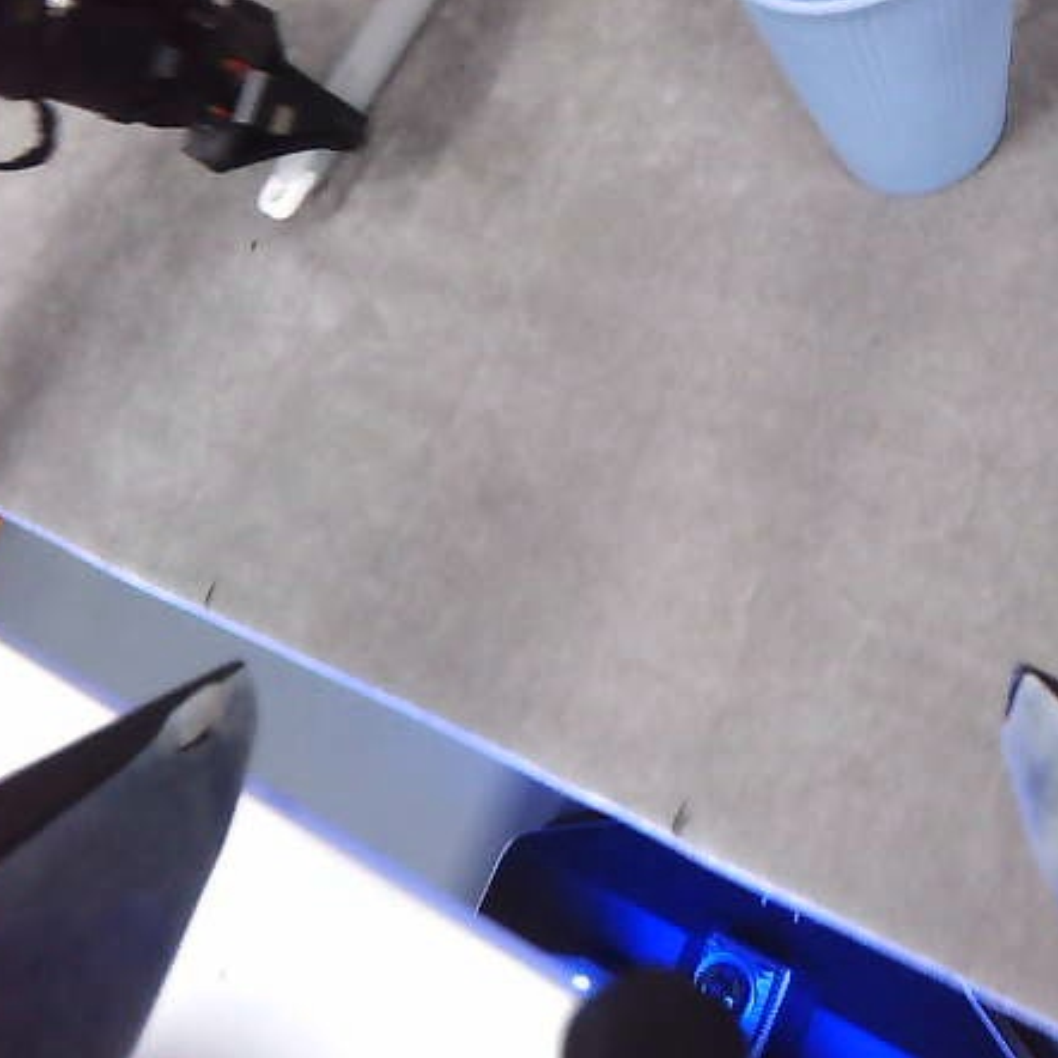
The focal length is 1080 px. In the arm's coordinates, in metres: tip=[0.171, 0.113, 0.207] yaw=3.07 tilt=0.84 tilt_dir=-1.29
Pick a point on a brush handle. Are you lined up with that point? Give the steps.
Brush handle: at (391, 20)
Spot straight below the gripper: (886, 837)
Error right in the image ≈ -0.189 m
Error up in the image ≈ 0.355 m
Image right, in the arm's axes = (cos(yaw), sin(yaw)) = (cos(3.07), sin(3.07)) = (-0.997, 0.072)
Image up, in the arm's axes = (-sin(yaw), cos(yaw)) = (-0.072, -0.997)
Move = error right × image right + error up × image up = -0.189 × (-0.997, 0.072) + 0.355 × (-0.072, -0.997) = (0.163, -0.368) m
Target = tip + move = (0.171, 0.113) + (0.163, -0.368) = (0.334, -0.255) m
Distance to move = √(0.163² + (-0.368)²) = 0.402 m
Lined up (within 0.02 m)? 0.402 ≥ 0.02, so no
